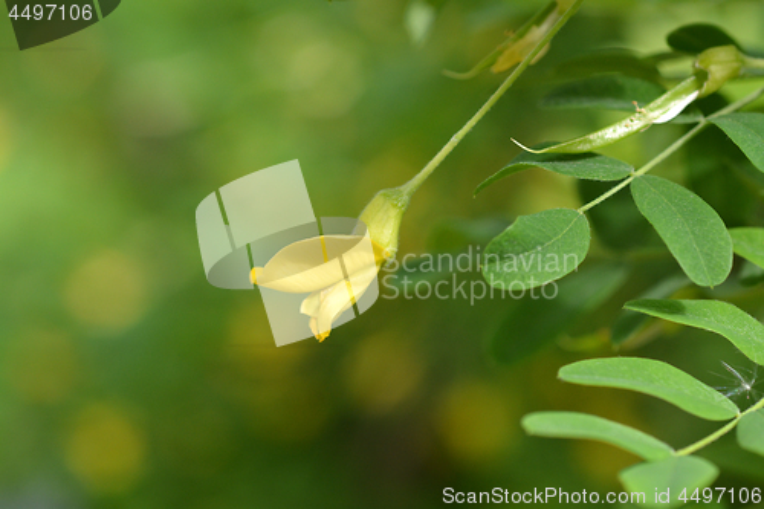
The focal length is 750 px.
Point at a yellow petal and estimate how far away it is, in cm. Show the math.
Pixel: (317, 263)
Edge pixels: (252, 280), (381, 248)
Size in pixels = sqrt((381 - 252)^2 + (280 - 248)^2) = 133 px
Real size ≈ 1.8 cm
Depth = focal length * real size / size in pixels = 750 * 1.8 / 133 = 10.2 cm
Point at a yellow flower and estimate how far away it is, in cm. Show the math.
Pixel: (336, 263)
Edge pixels: (288, 292), (407, 204)
Size in pixels = sqrt((407 - 288)^2 + (292 - 204)^2) = 148 px
Real size ≈ 2.0 cm
Depth = focal length * real size / size in pixels = 750 * 2.0 / 148 = 10.1 cm
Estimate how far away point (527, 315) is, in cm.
14.7
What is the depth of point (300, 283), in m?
0.101
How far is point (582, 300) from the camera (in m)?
0.149
